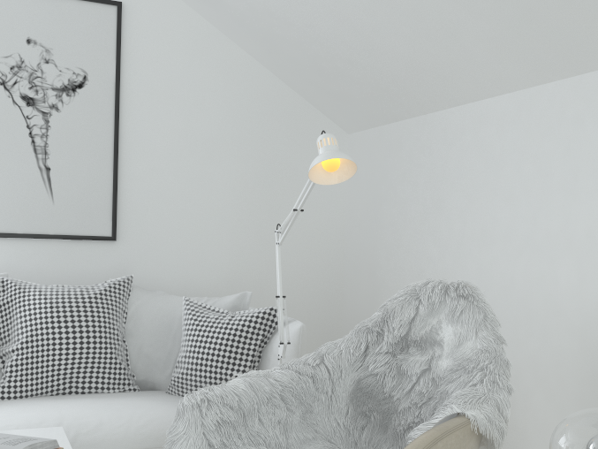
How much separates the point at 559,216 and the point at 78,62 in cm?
221

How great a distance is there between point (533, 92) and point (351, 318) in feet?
5.49

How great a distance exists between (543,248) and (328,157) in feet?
2.97

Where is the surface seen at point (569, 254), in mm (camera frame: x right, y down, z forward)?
(870, 94, 2464)

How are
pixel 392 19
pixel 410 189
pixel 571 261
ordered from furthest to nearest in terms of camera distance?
1. pixel 410 189
2. pixel 392 19
3. pixel 571 261

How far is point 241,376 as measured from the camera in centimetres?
212

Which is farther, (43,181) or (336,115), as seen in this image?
(336,115)

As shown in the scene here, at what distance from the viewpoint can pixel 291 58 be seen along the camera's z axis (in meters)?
3.64

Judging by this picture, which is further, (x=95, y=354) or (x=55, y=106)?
(x=55, y=106)

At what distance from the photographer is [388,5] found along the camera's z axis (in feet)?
9.06

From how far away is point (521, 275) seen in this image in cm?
269

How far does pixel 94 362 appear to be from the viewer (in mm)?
2989

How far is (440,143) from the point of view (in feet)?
10.6

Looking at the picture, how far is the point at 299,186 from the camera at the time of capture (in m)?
3.97

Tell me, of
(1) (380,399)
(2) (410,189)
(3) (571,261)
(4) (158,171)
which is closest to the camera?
(1) (380,399)

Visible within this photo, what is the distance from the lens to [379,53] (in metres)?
3.10

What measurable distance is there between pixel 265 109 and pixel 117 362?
1.49 m

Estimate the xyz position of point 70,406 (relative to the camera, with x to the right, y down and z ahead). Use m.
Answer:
(-0.79, 0.63, 2.76)

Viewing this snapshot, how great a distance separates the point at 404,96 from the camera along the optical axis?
3.31 metres

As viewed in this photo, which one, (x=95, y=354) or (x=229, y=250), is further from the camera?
(x=229, y=250)

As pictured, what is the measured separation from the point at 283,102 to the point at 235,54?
32 centimetres

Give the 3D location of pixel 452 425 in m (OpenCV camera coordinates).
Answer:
(0.33, 0.44, 1.67)

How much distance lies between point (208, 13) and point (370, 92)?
860 mm
